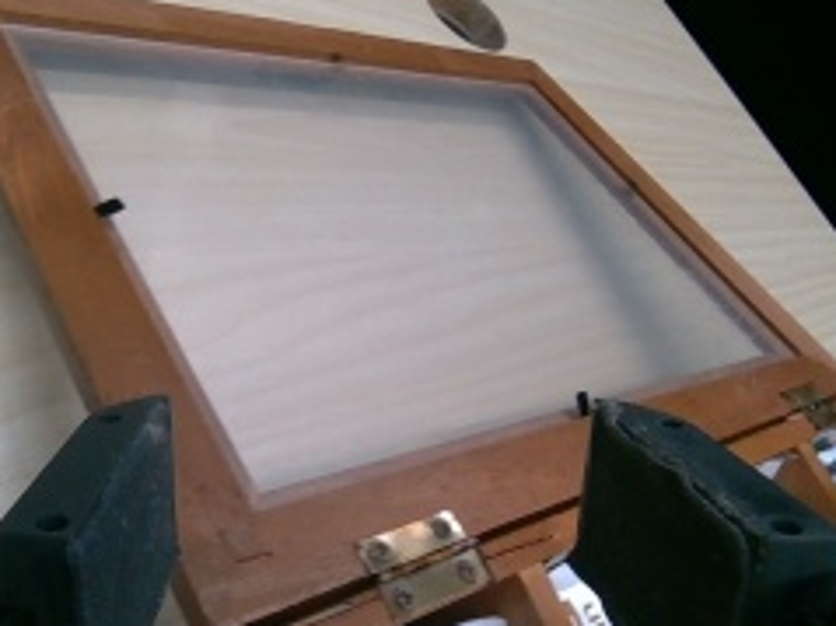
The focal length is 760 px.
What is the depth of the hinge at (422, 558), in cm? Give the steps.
Physical size ≈ 1.6 cm
Edge pixels: (406, 525), (445, 604)
Size in pixels = √((445 − 406)² + (604 − 525)²) = 88 px
Distance = focal length × physical size / size in pixels = 760 × 1.6 / 88 = 13.8 cm
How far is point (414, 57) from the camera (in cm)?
31.2
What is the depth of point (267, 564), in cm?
12.7
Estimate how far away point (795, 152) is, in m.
0.607
